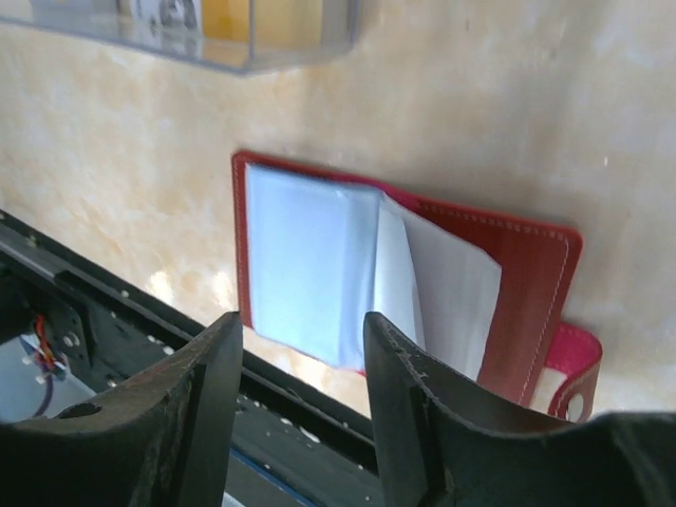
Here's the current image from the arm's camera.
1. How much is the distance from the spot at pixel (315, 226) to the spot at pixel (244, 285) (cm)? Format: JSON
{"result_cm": 7.5}
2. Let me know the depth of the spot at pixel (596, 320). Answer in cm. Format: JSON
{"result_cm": 17.0}
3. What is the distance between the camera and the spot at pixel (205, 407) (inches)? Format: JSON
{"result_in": 3.7}
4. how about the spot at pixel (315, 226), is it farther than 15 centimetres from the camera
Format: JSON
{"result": true}
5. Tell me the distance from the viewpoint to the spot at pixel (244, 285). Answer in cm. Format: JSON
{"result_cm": 25.8}
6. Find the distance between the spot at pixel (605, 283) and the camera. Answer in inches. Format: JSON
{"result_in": 6.4}
